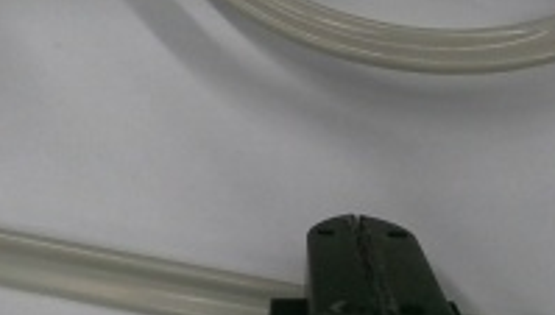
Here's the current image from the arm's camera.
Q: Find the distance between the point at (160, 232) and the camera. (in centimetres) Return JSON.
A: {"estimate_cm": 12.4}
Q: how far between the point at (174, 157) and the point at (207, 199)
(in centimetres) Return JSON.
A: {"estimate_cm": 1.3}
Q: Any idea how far the point at (126, 126) is from the point at (160, 232), in centimetres? Return JSON.
A: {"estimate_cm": 2.7}
Q: What is the depth value of the point at (204, 149), in centimetres? Return JSON.
A: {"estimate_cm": 13.3}
